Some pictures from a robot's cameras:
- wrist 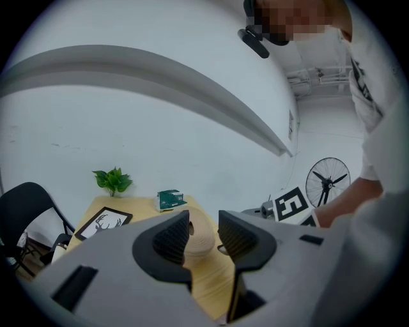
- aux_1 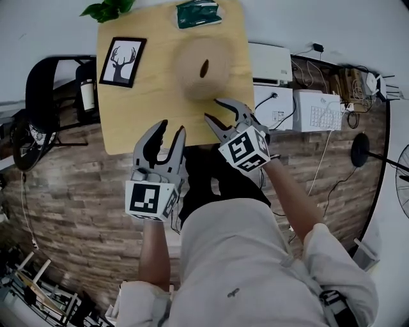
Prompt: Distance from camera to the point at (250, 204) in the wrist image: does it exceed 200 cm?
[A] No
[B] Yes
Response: [A]

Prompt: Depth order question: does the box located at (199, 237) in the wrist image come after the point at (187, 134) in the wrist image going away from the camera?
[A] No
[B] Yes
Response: [A]

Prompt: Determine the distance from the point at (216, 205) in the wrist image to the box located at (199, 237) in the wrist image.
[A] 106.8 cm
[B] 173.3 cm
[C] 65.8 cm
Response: [C]

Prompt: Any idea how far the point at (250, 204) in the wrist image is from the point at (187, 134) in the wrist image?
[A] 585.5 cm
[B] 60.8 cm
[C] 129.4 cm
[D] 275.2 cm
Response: [C]

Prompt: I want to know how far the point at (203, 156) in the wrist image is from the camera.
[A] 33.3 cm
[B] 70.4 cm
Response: [B]

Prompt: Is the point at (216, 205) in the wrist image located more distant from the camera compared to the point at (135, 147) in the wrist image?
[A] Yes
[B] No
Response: [A]

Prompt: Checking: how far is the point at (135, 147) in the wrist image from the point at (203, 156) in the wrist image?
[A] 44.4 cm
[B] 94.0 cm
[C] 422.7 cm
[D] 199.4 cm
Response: [A]

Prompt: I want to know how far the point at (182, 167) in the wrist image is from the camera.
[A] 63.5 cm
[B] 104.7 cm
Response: [A]

